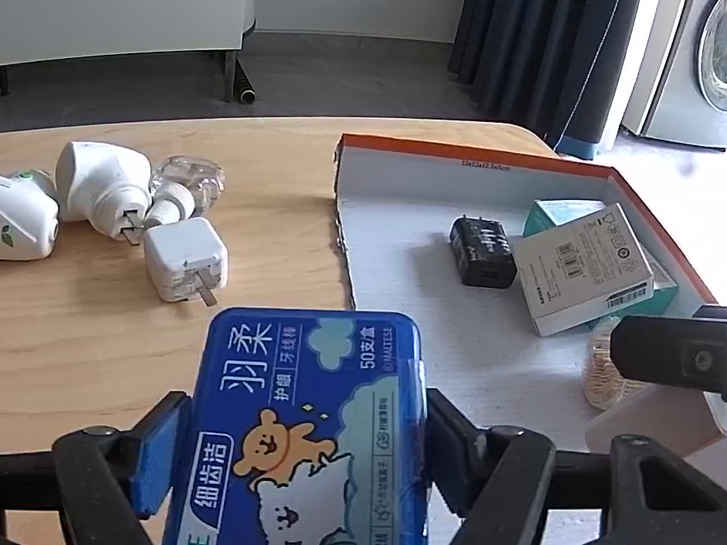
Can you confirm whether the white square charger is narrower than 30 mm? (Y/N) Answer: N.
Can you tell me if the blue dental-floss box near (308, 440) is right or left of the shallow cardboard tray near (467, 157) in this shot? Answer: left
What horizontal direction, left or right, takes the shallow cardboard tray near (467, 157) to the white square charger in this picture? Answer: left
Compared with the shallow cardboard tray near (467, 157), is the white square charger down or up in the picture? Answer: down
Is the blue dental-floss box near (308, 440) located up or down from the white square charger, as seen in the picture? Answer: down
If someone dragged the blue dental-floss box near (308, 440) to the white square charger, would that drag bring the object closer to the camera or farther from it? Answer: farther
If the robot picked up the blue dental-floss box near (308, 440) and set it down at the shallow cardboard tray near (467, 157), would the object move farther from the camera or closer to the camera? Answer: farther
